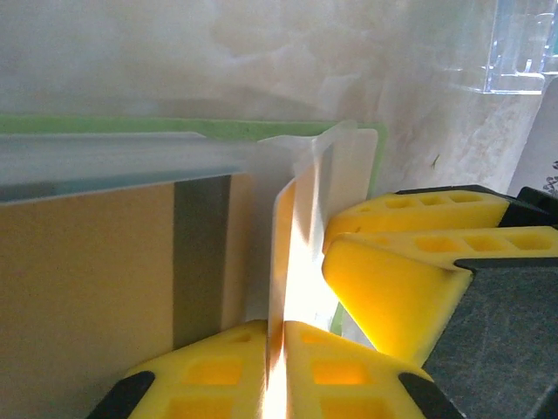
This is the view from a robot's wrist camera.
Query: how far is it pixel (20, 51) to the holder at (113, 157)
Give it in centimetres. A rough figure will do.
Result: The holder at (113, 157) lies at a distance from pixel (20, 51) of about 2 centimetres.
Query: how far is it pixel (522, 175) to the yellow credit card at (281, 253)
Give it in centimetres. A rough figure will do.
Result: The yellow credit card at (281, 253) lies at a distance from pixel (522, 175) of about 61 centimetres.
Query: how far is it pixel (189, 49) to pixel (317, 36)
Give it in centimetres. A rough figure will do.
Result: Pixel (317, 36) lies at a distance from pixel (189, 49) of about 4 centimetres.
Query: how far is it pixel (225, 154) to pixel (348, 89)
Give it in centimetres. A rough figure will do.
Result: Pixel (348, 89) lies at a distance from pixel (225, 154) of about 6 centimetres.
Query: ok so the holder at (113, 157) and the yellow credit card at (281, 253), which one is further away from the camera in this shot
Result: Of the holder at (113, 157) and the yellow credit card at (281, 253), the one farther from the camera is the yellow credit card.
